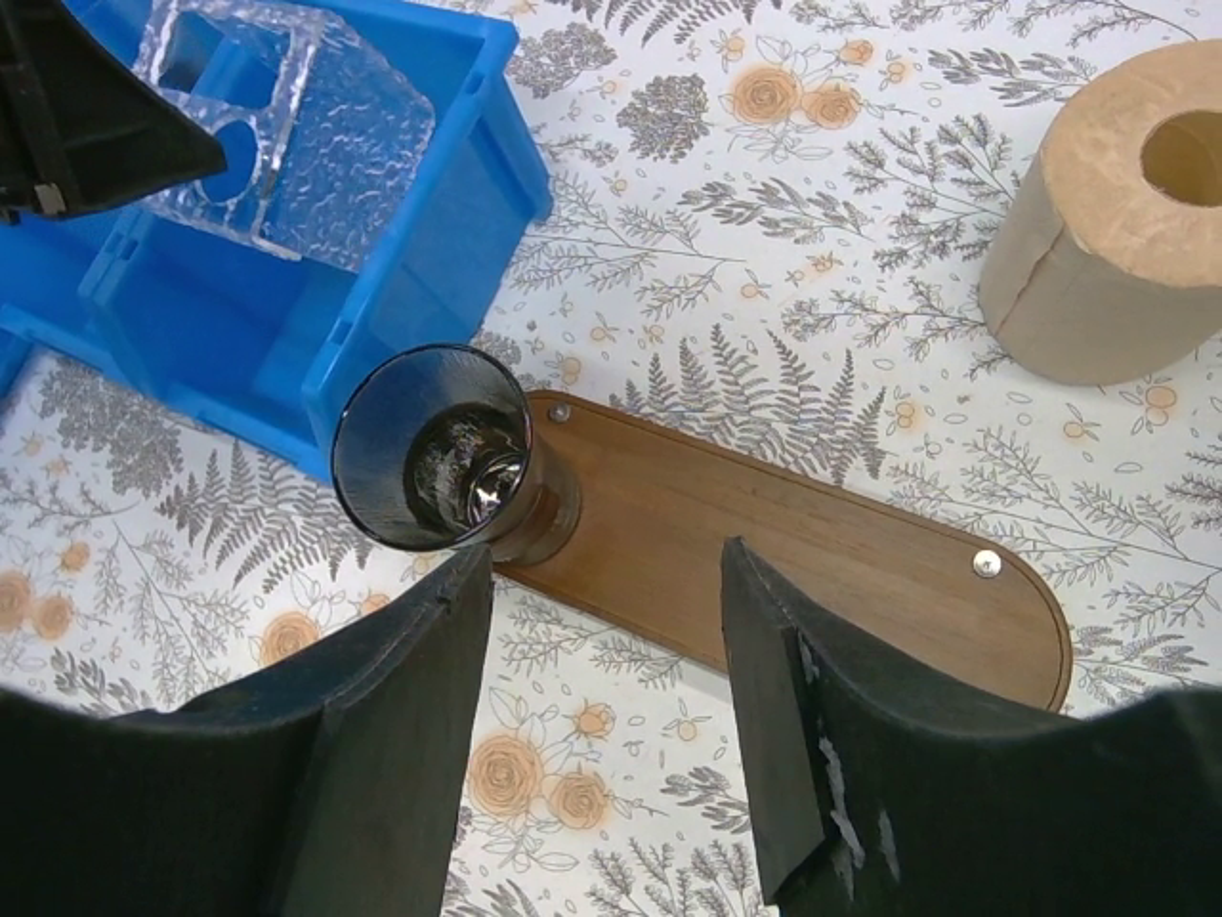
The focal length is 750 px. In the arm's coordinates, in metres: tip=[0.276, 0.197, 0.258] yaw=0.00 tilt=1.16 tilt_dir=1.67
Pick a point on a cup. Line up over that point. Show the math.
Cup: pixel (443, 463)
Going straight down, the gripper lands at: (723, 634)
Error right in the image ≈ -0.117 m
Error up in the image ≈ 0.074 m
Image right, in the arm's axes = (cos(yaw), sin(yaw)) = (cos(0.00), sin(0.00)) = (1.000, 0.000)
Image up, in the arm's axes = (-sin(yaw), cos(yaw)) = (0.000, 1.000)
Move = error right × image right + error up × image up = -0.117 × (1.000, 0.000) + 0.074 × (0.000, 1.000) = (-0.117, 0.074) m
Target = tip + move = (0.276, 0.197) + (-0.117, 0.074) = (0.159, 0.271) m
Length of the move = √((-0.117)² + 0.074²) = 0.138 m
Already lined up (within 0.02 m)? 0.138 ≥ 0.02, so no
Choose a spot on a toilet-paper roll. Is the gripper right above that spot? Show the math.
Toilet-paper roll: pixel (1100, 285)
Going straight down, the gripper lands at: (723, 634)
Error right in the image ≈ 0.159 m
Error up in the image ≈ 0.124 m
Image right, in the arm's axes = (cos(yaw), sin(yaw)) = (cos(0.00), sin(0.00)) = (1.000, 0.000)
Image up, in the arm's axes = (-sin(yaw), cos(yaw)) = (0.000, 1.000)
Move = error right × image right + error up × image up = 0.159 × (1.000, 0.000) + 0.124 × (0.000, 1.000) = (0.159, 0.124) m
Target = tip + move = (0.276, 0.197) + (0.159, 0.124) = (0.435, 0.321) m
Length of the move = √(0.159² + 0.124²) = 0.202 m
Lined up (within 0.02 m)? 0.202 ≥ 0.02, so no
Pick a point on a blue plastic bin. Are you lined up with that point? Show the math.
Blue plastic bin: pixel (252, 342)
Going straight down, the gripper lands at: (723, 634)
Error right in the image ≈ -0.280 m
Error up in the image ≈ 0.179 m
Image right, in the arm's axes = (cos(yaw), sin(yaw)) = (cos(0.00), sin(0.00)) = (1.000, 0.000)
Image up, in the arm's axes = (-sin(yaw), cos(yaw)) = (0.000, 1.000)
Move = error right × image right + error up × image up = -0.280 × (1.000, 0.000) + 0.179 × (0.000, 1.000) = (-0.280, 0.179) m
Target = tip + move = (0.276, 0.197) + (-0.280, 0.179) = (-0.004, 0.376) m
Length of the move = √((-0.280)² + 0.179²) = 0.332 m
Lined up (within 0.02 m)? 0.332 ≥ 0.02, so no
